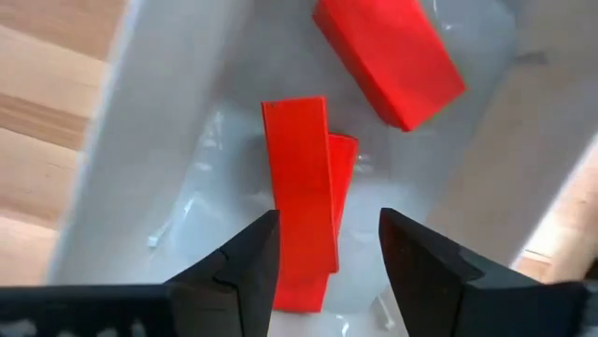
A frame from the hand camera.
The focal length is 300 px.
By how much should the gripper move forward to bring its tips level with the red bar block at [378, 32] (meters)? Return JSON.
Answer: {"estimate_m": 0.027}
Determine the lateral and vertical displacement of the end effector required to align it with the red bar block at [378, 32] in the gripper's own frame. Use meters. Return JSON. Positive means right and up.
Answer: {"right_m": 0.017, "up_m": 0.064}
